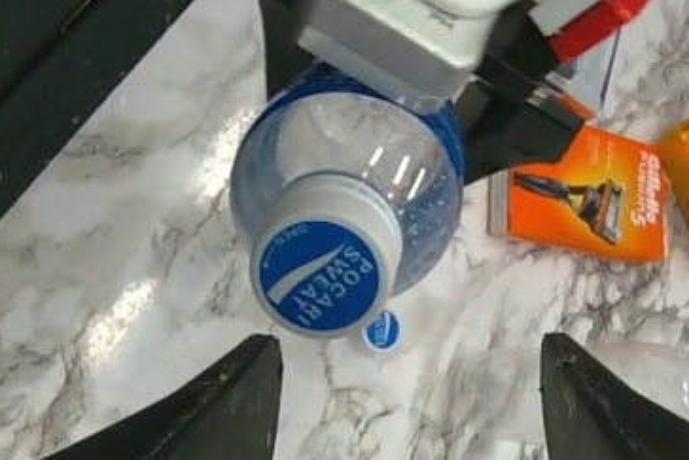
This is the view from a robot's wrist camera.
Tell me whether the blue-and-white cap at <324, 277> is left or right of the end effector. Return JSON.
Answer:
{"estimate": "left"}
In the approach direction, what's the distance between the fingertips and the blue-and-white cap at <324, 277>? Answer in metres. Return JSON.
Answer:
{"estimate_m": 0.013}
